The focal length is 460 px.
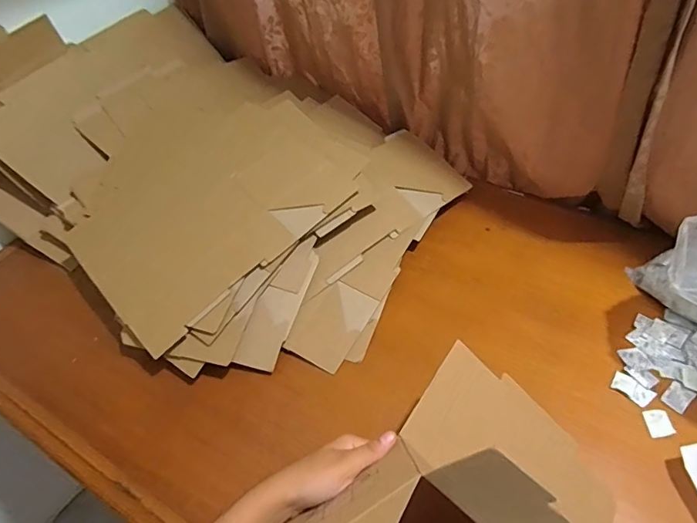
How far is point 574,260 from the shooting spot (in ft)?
2.496

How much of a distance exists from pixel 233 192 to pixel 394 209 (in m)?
0.268

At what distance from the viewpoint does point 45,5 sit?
33.21 inches

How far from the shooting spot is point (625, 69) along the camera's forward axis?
57.8 cm

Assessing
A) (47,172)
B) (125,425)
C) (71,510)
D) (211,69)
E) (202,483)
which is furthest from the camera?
(71,510)

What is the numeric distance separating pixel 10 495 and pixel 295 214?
3.374 ft

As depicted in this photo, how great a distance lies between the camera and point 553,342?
0.667 m

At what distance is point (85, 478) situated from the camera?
62.0 cm

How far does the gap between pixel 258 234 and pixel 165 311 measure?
174 mm

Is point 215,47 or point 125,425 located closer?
point 125,425

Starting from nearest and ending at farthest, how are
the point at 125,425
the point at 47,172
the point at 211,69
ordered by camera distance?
1. the point at 125,425
2. the point at 47,172
3. the point at 211,69

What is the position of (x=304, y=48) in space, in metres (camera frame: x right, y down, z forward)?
(-0.089, -0.444, 0.977)

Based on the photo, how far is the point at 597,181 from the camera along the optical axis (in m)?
0.728

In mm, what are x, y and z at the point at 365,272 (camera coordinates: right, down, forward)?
(28, 18, 751)

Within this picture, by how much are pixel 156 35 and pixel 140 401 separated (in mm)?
751

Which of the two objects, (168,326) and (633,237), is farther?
(633,237)

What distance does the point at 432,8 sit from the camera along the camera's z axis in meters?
0.727

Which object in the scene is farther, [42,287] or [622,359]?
[42,287]

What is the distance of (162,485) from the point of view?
0.594m

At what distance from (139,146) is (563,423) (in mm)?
835

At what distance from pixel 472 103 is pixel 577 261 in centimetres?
32.1

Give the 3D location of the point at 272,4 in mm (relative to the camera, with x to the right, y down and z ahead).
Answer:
(-147, -505, 924)

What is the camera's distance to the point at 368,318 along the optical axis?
71.4 cm
